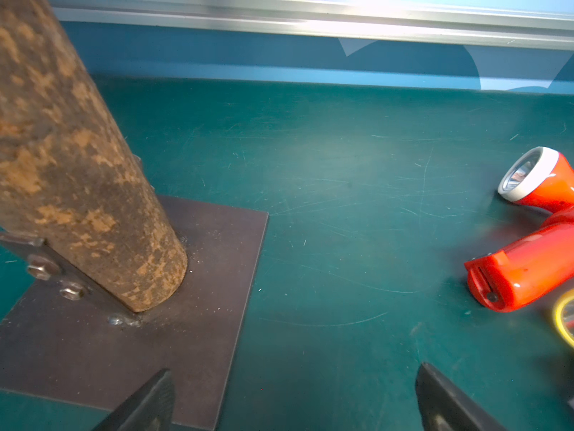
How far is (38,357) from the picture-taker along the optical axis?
5.39 inches

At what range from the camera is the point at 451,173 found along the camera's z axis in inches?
9.78

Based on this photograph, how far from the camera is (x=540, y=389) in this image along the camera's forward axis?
13.7cm

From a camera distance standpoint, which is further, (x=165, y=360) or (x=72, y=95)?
(x=165, y=360)

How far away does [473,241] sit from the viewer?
198mm

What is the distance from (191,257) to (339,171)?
6.06 inches

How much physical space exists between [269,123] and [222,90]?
87 millimetres

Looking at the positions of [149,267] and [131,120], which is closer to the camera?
[149,267]

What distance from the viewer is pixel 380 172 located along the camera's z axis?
24.3 cm

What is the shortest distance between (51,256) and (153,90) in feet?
0.90

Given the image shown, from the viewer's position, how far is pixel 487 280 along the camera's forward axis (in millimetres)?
154

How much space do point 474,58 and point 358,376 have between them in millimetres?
430

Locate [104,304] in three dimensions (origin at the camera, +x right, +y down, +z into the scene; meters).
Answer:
(-0.097, 0.044, 0.128)

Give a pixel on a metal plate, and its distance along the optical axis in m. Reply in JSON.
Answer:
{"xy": [102, 347], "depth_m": 0.141}

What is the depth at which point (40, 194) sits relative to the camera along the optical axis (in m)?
0.08

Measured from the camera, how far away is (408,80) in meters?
0.37

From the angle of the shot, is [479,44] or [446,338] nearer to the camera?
[446,338]

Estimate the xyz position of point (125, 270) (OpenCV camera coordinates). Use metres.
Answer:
(-0.078, 0.025, 0.118)
